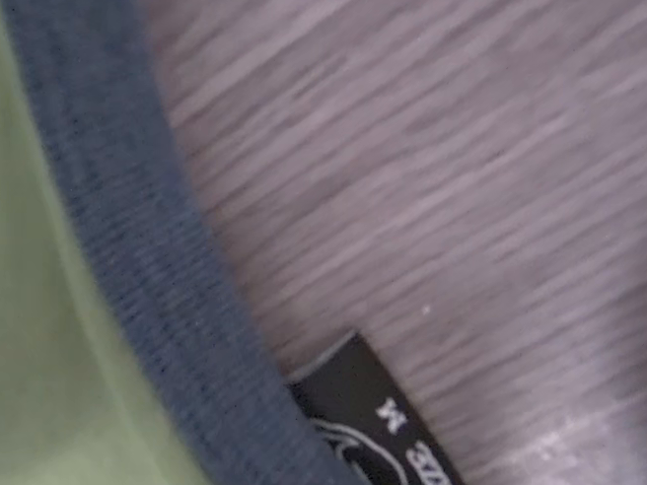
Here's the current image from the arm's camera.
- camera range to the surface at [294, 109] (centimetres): 9.8
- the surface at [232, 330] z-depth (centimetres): 9.9
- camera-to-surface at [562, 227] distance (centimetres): 10.2
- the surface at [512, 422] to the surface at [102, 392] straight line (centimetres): 6.1
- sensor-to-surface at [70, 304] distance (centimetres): 9.6
